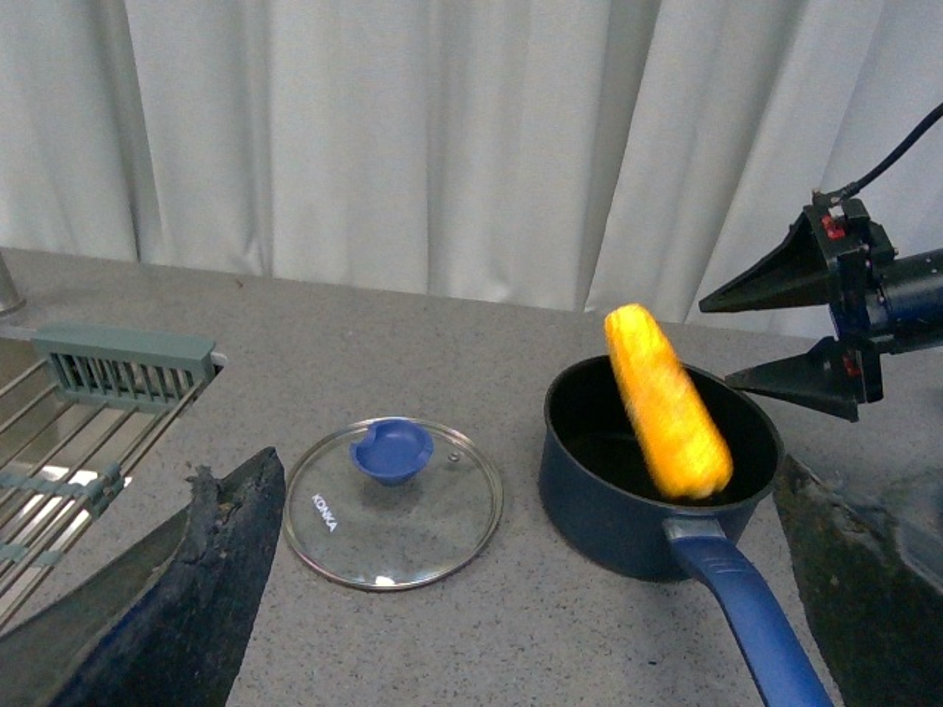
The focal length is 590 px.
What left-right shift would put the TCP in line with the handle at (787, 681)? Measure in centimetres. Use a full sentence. The side offset from the fingertips to the handle at (787, 681) works out to 12 centimeters right.
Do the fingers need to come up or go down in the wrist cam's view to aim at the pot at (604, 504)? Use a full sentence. In the camera picture, the jaws need to travel toward the pot by going down.
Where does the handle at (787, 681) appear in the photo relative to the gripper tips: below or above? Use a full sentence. The handle at (787, 681) appears below the gripper tips in the photo.
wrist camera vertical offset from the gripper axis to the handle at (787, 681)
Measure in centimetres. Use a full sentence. In the gripper's frame, the handle at (787, 681) sits relative to its pointing line, up or down, at 17 centimeters down.
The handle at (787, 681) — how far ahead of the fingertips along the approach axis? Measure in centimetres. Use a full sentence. The forward distance from the fingertips along the gripper's axis to the handle at (787, 681) is 7 centimeters.
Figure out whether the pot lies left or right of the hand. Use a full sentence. From the hand's current position, the pot is to the right.
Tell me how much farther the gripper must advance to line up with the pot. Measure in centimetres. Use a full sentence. Depth-wise, along the approach, the pot lies in front of the fingers by 20 centimeters.
